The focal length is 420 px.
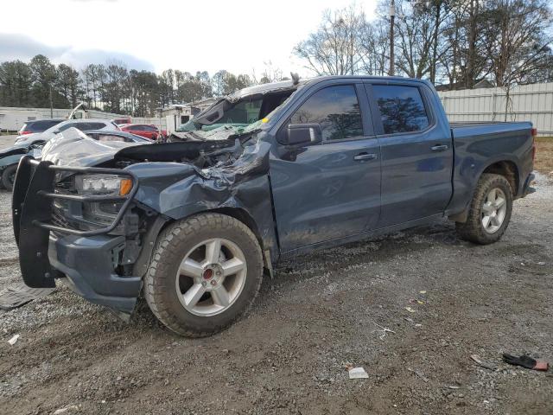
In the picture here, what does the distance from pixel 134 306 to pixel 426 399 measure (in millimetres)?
1847

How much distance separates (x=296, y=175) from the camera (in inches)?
133

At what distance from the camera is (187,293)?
9.48ft

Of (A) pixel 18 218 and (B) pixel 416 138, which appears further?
(B) pixel 416 138

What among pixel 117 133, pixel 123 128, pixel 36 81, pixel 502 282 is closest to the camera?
pixel 502 282

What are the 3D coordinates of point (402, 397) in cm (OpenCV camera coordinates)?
(70, 106, 234)

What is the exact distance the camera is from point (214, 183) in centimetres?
296

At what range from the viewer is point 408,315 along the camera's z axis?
3316 millimetres

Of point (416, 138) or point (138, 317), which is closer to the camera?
point (138, 317)

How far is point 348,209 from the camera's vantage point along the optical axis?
3.73m

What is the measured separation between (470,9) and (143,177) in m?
36.9

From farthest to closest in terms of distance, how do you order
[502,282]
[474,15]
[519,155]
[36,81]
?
[36,81] → [474,15] → [519,155] → [502,282]

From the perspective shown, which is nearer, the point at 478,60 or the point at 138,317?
the point at 138,317

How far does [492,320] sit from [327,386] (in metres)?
1.57

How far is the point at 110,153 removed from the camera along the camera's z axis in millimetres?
3010

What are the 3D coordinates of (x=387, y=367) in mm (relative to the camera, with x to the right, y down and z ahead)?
(694, 1002, 2621)

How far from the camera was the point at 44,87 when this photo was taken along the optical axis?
228ft

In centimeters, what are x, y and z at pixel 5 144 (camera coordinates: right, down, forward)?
(-1921, -444, 2973)

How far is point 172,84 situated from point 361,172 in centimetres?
7769

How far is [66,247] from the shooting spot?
2.71 m

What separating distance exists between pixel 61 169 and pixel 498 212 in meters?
4.82

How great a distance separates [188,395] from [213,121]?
2.92 metres

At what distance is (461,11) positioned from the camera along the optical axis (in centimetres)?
3338
